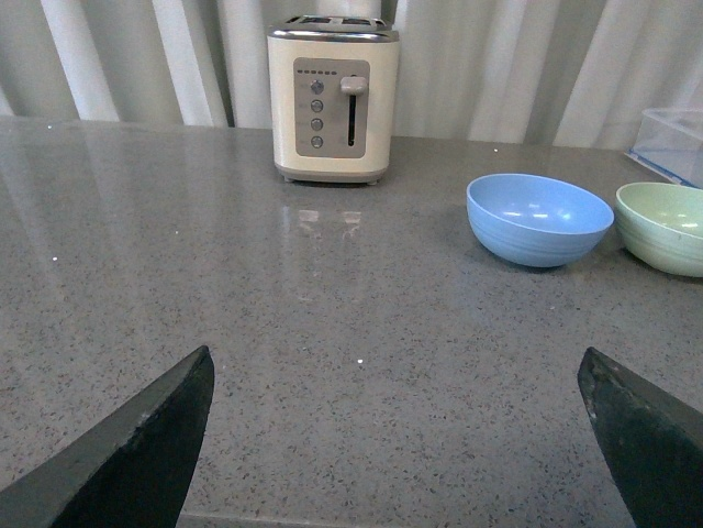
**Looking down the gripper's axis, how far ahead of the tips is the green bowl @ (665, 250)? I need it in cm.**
around 26.8 cm

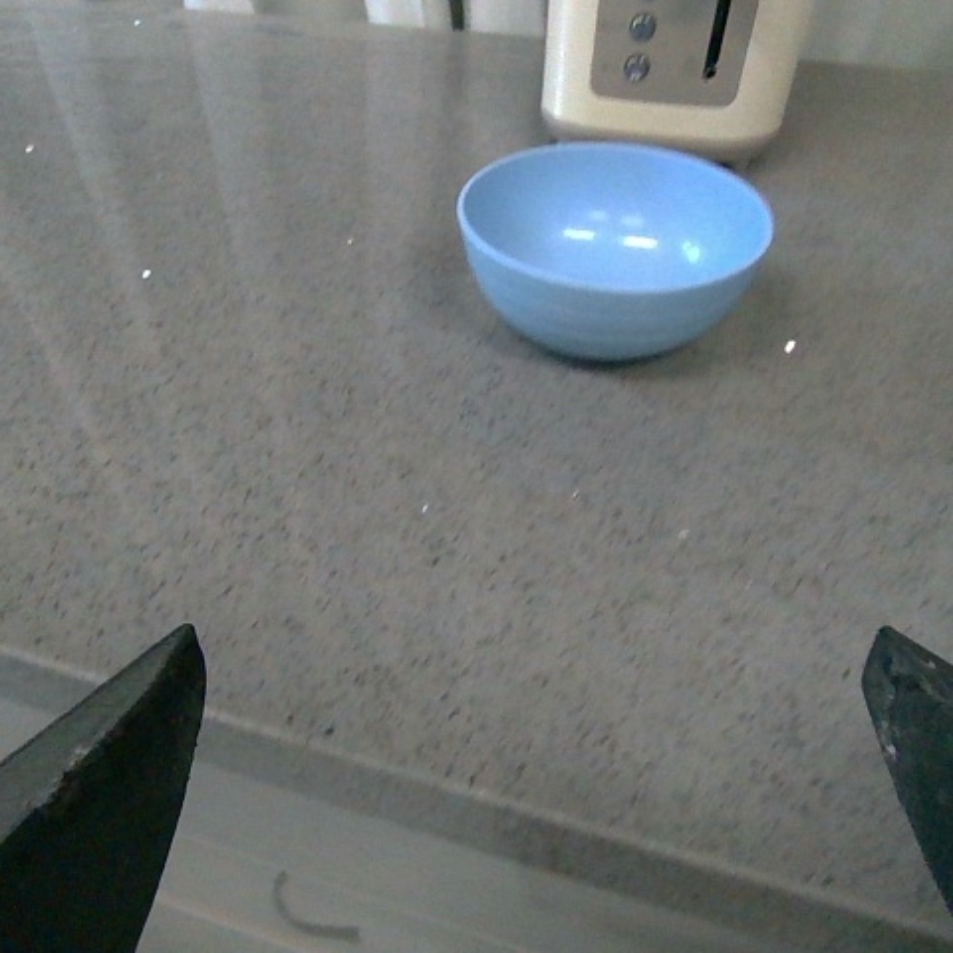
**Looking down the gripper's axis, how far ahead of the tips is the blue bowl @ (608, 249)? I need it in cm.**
around 32.4 cm

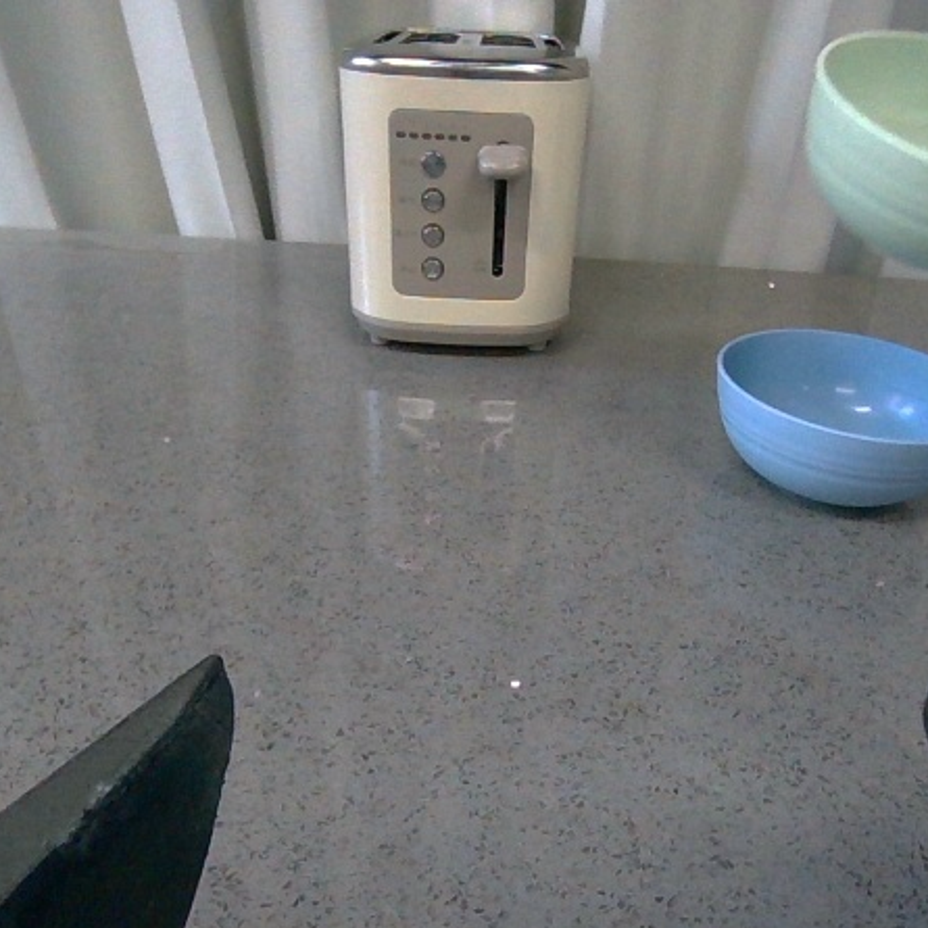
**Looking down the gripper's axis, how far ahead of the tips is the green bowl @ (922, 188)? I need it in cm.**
around 25.4 cm

